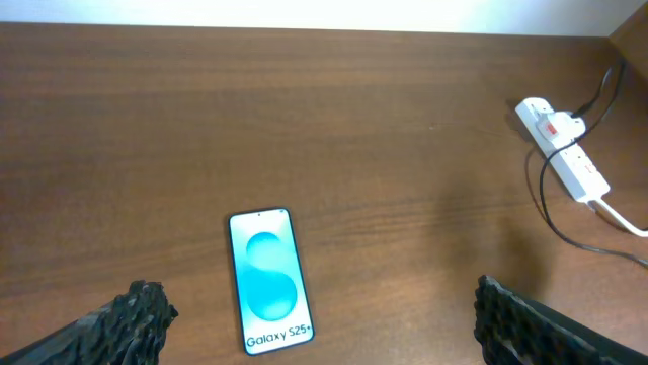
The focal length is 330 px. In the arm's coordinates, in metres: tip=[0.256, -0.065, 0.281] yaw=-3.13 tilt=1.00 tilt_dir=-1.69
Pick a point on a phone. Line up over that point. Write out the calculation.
Phone: pixel (269, 279)
Spot straight below the gripper: (266, 355)
Error right in the image ~ -0.004 m
Error up in the image ~ 0.076 m
Image right, in the arm's axes = (cos(yaw), sin(yaw)) = (cos(-3.13), sin(-3.13)) = (-1.000, -0.012)
Image up, in the arm's axes = (-sin(yaw), cos(yaw)) = (0.012, -1.000)
Move = error right * image right + error up * image up = -0.004 * (-1.000, -0.012) + 0.076 * (0.012, -1.000) = (0.005, -0.076) m
Goal = tip + move = (0.256, -0.065) + (0.005, -0.076) = (0.261, -0.141) m
Length of the move = sqrt(0.005**2 + (-0.076)**2) = 0.076 m
Lined up before moving (within 0.02 m)? 0.076 >= 0.02, so no
